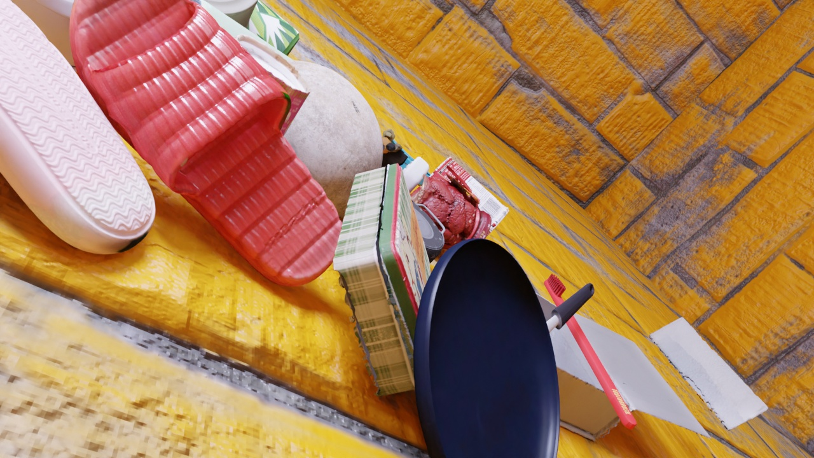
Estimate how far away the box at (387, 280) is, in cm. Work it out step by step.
Opposite edges: (351, 185), (413, 390)
True size ≈ 17.1 cm
Apparent size = √((413 - 351)² + (390 - 185)²) = 214 px
Focal length ≈ 580 px
Depth = focal length × true size / apparent size = 580 × 17.1 / 214 = 46.3 cm
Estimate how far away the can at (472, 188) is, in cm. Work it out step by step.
Opposite edges: (442, 162), (501, 221)
True size ≈ 12.3 cm
Apparent size = √((501 - 442)² + (221 - 162)²) = 83 px
Depth = focal length × true size / apparent size = 580 × 12.3 / 83 = 86.0 cm
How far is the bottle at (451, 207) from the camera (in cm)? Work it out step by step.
Opposite edges: (434, 172), (473, 238)
True size ≈ 9.8 cm
Apparent size = √((473 - 434)² + (238 - 172)²) = 77 px
Depth = focal length × true size / apparent size = 580 × 9.8 / 77 = 73.8 cm
